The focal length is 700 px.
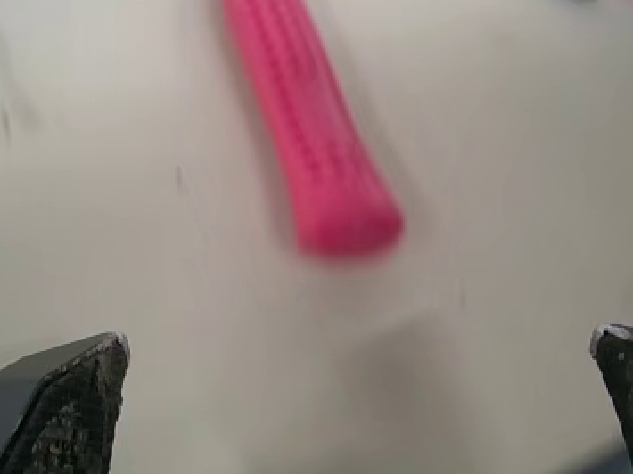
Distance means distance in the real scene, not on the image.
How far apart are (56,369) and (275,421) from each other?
0.174 ft

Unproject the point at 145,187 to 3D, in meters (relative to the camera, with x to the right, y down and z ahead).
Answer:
(-0.035, -0.010, 0.145)

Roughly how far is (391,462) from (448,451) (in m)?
0.012

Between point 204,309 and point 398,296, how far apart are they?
0.040 m

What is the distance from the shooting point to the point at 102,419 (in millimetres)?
90

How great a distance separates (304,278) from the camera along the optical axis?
0.462 ft

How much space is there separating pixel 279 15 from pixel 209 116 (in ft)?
0.104

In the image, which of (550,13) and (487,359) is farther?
(550,13)

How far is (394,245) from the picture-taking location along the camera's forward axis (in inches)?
5.94

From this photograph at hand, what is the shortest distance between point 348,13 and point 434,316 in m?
0.093

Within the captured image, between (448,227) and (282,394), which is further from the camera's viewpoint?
(448,227)

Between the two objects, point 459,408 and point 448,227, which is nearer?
point 459,408

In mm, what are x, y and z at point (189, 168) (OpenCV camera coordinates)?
(-27, -14, 150)

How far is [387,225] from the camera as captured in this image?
14.2cm

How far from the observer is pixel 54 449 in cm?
7.2

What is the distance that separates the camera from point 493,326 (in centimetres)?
14.5

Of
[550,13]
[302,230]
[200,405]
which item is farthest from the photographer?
[550,13]

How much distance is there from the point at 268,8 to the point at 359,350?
0.287 feet

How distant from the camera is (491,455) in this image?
5.07 inches

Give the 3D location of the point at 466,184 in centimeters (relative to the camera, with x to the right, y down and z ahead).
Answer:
(3.5, -1.2, 16.6)

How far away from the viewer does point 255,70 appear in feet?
0.538

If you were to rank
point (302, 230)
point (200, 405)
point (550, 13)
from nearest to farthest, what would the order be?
point (200, 405) → point (302, 230) → point (550, 13)

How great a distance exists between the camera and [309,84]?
158mm
